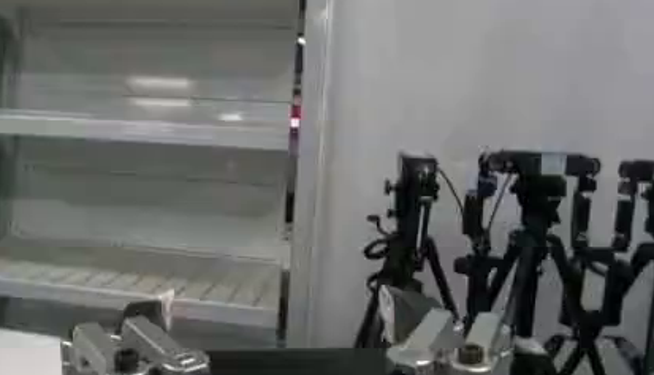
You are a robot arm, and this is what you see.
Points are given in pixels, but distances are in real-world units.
Tell me how far it is between the spot at 401,90 and the spot at 327,124. -> 0.8 feet
The spot at 26,198 closer than 10 feet to the lens? True or false? -> true
Range to the spot at 361,201? -> 5.1 feet
Quick check: how far is the spot at 26,198 from the spot at 505,71? -> 4.8 feet
Quick one: depth of the spot at 505,71? -> 5.1 feet
How far is the spot at 361,201 away from the spot at 483,119? -> 1.4 feet
Could you estimate how far the spot at 19,108 is from the camera? -> 4.8 feet
How much distance separates the camera from the spot at 401,90? -> 5.1 feet
